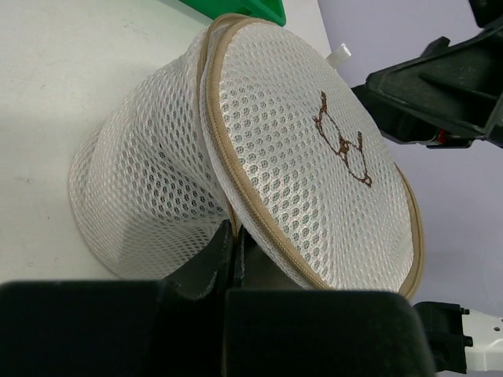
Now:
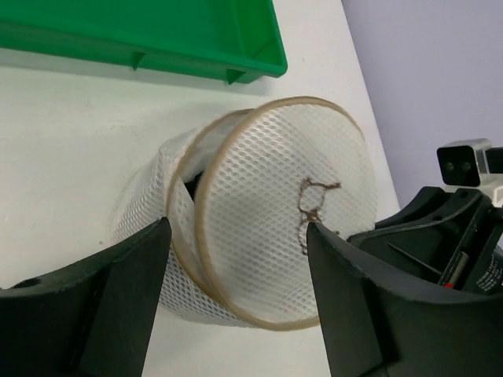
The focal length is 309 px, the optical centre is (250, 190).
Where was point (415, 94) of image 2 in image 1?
hidden
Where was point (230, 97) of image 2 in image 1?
hidden
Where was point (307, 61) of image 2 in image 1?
hidden
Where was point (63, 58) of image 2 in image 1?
out of view
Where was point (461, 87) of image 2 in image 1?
hidden
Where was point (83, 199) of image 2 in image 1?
[94, 80]
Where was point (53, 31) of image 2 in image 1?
out of view
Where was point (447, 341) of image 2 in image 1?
on the gripper
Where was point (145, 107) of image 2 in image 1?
[156, 20]
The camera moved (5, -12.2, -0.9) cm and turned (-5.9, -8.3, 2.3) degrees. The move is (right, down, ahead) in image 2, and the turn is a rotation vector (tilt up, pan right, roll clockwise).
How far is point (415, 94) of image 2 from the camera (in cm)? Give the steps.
Match in image 1: hidden, so can't triangulate
Depth ≈ 65.2 cm
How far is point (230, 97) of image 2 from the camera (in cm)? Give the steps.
Match in image 1: hidden, so can't triangulate
Depth ≈ 40.6 cm
